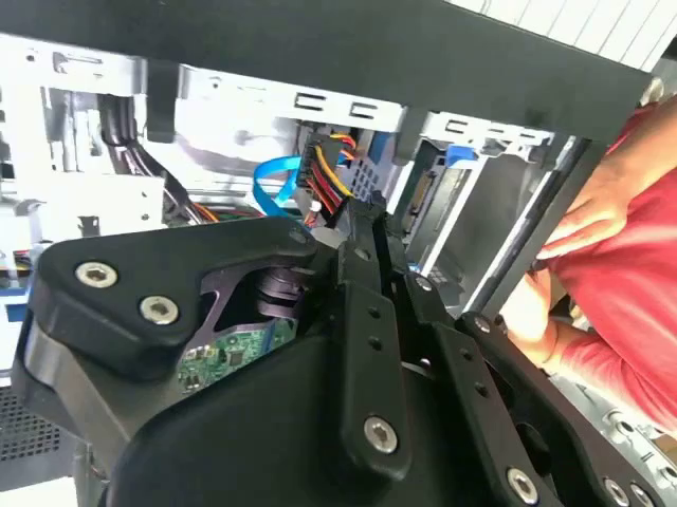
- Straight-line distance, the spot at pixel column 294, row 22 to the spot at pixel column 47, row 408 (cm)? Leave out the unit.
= 10.6
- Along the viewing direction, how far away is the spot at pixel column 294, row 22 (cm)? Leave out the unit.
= 11.3
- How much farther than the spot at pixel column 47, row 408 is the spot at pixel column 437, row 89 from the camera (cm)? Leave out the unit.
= 7.2
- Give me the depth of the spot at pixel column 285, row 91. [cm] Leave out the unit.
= 12.7
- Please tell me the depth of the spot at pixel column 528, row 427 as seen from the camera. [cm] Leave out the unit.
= 9.7
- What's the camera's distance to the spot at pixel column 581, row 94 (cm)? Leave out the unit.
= 17.2
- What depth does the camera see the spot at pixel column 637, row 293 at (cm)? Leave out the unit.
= 64.1
